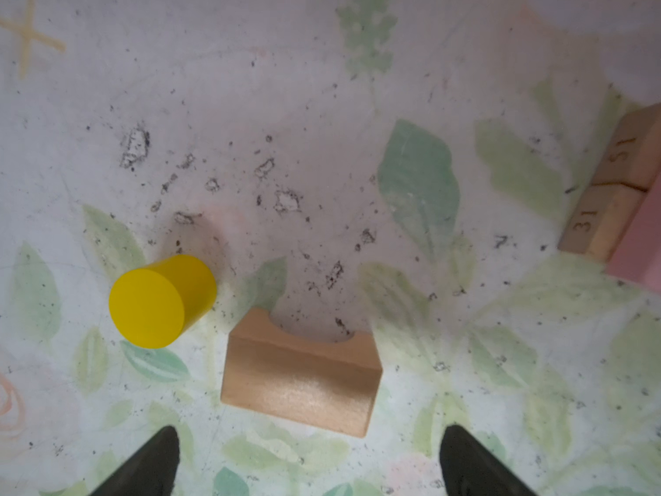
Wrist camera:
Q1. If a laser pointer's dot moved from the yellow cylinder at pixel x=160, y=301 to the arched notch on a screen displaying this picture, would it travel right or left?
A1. right

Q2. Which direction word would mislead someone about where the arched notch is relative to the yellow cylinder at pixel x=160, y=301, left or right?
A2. left

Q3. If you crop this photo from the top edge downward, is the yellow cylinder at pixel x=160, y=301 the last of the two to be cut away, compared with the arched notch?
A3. no

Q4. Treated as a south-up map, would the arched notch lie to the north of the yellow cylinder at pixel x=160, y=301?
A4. yes

